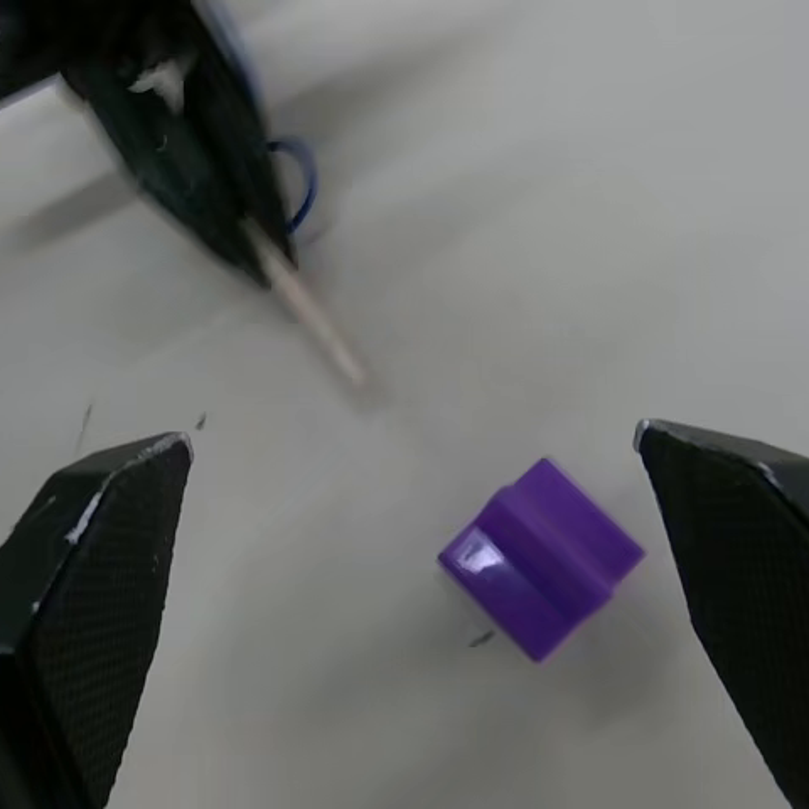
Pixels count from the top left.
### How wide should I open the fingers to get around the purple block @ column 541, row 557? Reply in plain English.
Somewhere near 27 mm.

